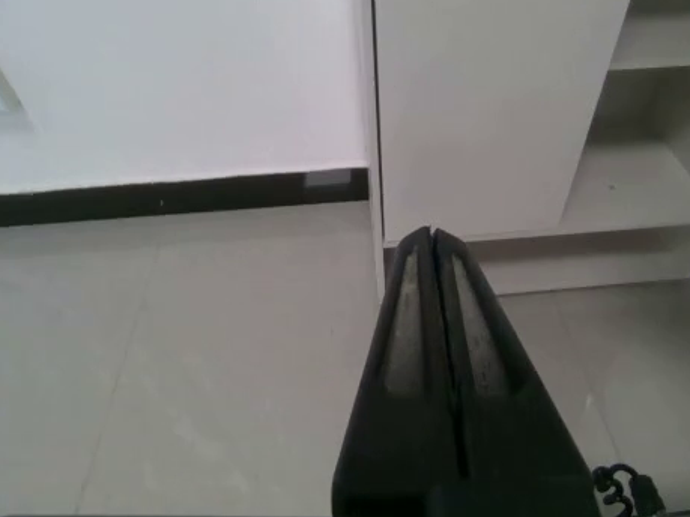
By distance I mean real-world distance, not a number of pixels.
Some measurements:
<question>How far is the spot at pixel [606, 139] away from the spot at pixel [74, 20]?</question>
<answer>about 30.0 in</answer>
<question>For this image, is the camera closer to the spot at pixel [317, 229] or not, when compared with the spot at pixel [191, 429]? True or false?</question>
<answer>false</answer>
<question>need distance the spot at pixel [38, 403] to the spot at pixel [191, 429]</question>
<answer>about 8.3 in</answer>
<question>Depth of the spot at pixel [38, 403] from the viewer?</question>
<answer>about 26.1 in</answer>
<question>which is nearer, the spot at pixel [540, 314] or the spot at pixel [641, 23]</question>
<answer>the spot at pixel [641, 23]</answer>
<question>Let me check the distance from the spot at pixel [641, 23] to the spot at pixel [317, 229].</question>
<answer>about 21.4 in</answer>
